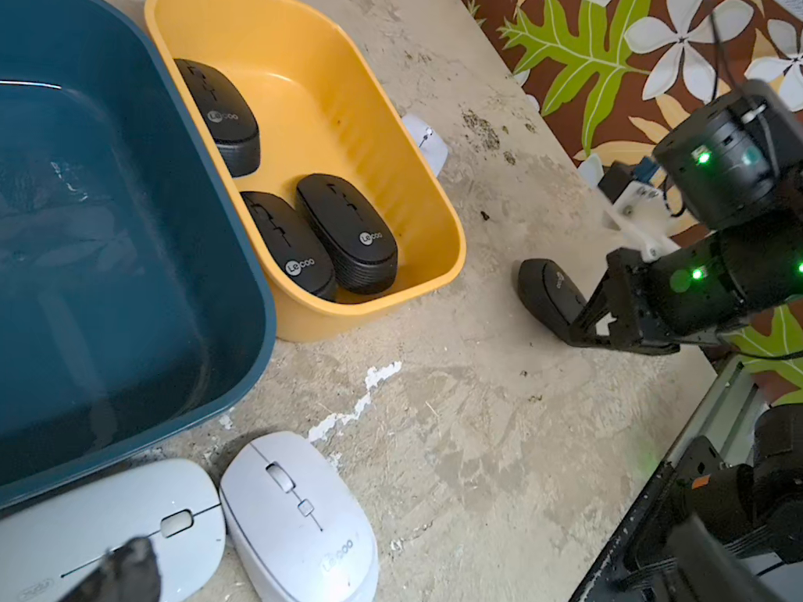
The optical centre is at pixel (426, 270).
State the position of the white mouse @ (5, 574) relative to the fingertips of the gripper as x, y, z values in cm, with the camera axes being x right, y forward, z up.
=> (-15.0, 9.1, -5.2)
